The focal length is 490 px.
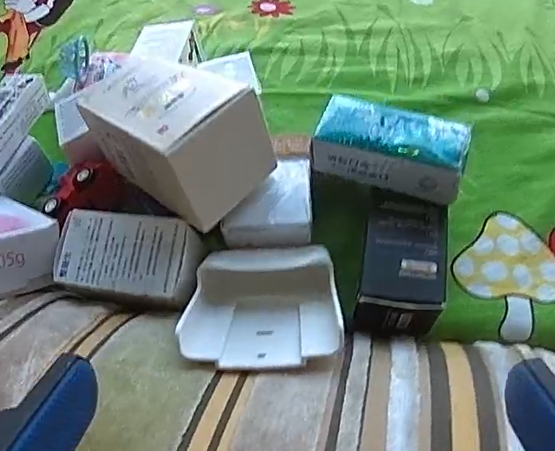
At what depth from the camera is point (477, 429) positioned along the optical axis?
152 millimetres

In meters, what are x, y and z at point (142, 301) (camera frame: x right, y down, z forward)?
(-0.064, 0.036, 0.225)

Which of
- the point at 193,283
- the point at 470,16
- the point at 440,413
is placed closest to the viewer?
the point at 440,413

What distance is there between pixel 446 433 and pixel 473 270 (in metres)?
0.12

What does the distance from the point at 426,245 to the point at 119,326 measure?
0.14 meters

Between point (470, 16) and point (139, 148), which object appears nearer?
point (139, 148)

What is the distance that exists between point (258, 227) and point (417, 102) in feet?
0.49

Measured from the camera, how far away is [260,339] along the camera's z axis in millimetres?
194

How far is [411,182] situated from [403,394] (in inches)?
3.81

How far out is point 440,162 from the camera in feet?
0.67

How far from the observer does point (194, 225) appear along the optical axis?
232 millimetres

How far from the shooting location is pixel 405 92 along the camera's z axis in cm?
31.7

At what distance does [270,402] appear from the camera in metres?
0.16

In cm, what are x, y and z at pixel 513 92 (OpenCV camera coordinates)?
(16.4, -9.3, 30.7)

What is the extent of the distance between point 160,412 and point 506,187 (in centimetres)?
22.7

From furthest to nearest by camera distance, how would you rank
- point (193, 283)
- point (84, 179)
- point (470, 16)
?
point (470, 16)
point (84, 179)
point (193, 283)

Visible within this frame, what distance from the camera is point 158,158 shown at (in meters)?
0.20

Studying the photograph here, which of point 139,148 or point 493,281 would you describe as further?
point 493,281

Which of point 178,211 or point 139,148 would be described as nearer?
point 139,148

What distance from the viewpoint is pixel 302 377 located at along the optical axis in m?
0.17

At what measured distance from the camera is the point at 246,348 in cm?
18.7

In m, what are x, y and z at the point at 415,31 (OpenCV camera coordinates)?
(0.106, -0.151, 0.351)

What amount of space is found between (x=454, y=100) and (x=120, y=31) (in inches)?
11.10
